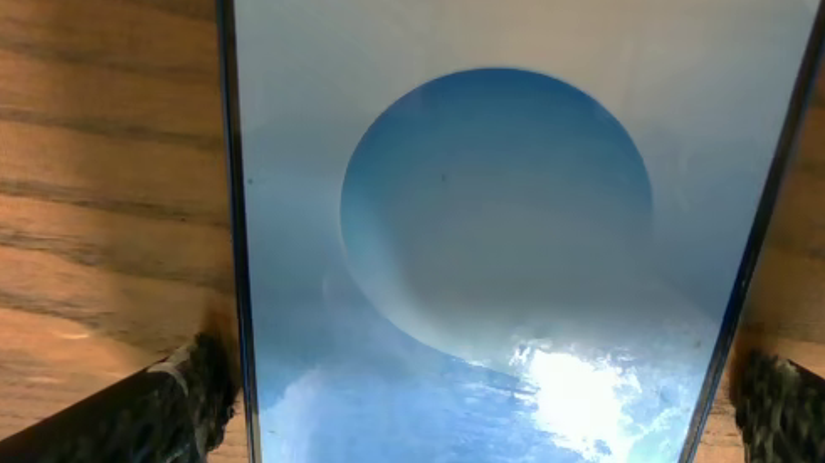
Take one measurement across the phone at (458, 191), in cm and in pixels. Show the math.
Real size ≈ 7.8 cm
Endpoints: (232, 191), (777, 191)
Size in pixels = 777 − 232 = 545 px
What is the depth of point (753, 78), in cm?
7.0
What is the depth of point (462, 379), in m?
0.09
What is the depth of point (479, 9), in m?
0.07
